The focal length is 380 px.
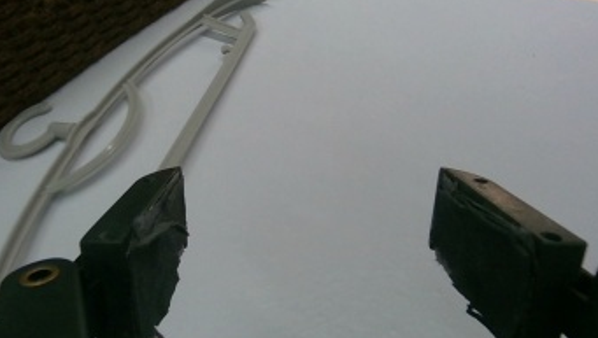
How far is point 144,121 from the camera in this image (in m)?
0.308

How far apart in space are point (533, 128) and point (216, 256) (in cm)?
22.5

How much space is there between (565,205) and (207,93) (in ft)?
0.861

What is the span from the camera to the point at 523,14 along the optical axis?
339 millimetres

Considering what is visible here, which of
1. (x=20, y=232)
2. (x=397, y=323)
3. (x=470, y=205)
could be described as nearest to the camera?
(x=470, y=205)

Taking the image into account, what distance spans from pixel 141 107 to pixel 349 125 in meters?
0.176

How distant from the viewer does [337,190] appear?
250 mm

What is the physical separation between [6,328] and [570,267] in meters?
0.091

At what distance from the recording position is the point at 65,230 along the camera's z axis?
251 mm

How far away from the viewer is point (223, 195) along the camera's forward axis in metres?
0.256

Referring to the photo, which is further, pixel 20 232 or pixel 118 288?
pixel 20 232

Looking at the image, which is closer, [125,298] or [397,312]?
[125,298]

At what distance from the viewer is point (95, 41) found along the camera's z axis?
0.353 metres

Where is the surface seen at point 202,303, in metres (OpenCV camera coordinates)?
(-0.055, 0.077, 0.213)

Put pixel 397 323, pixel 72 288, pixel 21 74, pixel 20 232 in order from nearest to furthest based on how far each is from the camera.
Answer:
pixel 72 288, pixel 397 323, pixel 20 232, pixel 21 74

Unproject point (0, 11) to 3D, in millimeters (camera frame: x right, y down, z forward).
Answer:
(-233, -124, 283)

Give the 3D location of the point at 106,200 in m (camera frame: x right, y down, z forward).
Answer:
(-0.137, 0.022, 0.262)

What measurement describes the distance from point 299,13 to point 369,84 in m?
0.127

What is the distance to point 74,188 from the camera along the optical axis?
0.273 metres

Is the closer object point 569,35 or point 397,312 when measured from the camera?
point 397,312

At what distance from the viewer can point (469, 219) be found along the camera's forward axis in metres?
0.087

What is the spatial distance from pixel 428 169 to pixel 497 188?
169 mm

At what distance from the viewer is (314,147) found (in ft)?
0.896
